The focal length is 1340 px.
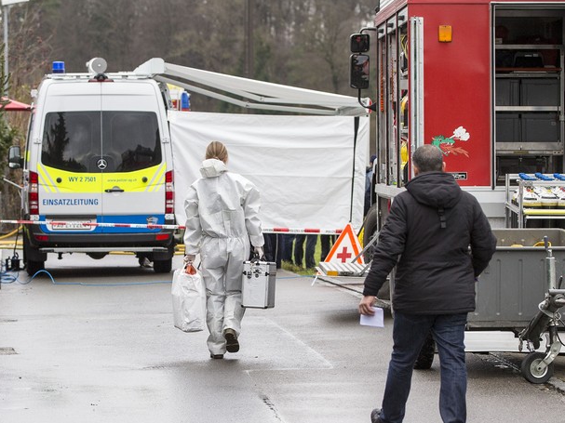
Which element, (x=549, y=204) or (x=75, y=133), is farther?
(x=75, y=133)

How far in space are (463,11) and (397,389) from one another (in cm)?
511

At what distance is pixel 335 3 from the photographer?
65.5 meters

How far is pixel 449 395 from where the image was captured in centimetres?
734

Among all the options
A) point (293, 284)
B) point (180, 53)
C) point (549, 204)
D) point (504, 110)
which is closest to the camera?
point (549, 204)

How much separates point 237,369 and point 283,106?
36.1ft

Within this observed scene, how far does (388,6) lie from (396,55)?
52 centimetres

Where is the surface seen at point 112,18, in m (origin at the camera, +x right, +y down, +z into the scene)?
(-9.81, -11.16, 77.40)

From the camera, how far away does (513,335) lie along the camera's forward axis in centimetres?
1060

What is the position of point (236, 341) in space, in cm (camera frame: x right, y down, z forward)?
(-37, 106, 1090)

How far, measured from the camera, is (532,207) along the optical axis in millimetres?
10993

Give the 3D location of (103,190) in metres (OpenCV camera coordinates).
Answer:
(-2.49, -0.30, 18.74)

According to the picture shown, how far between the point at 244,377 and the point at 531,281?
222 cm

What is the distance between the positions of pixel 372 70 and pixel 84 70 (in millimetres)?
20786

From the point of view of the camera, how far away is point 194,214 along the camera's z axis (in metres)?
11.0

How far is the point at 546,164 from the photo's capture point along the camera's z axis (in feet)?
44.0

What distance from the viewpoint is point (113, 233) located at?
735 inches

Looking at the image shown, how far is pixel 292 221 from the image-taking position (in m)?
19.8

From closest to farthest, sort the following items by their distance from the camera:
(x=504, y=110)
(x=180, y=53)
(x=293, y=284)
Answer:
(x=504, y=110) → (x=293, y=284) → (x=180, y=53)

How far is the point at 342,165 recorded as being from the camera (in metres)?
19.7

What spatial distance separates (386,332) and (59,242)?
7243 mm

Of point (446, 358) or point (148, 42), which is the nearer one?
point (446, 358)

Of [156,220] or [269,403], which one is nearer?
[269,403]
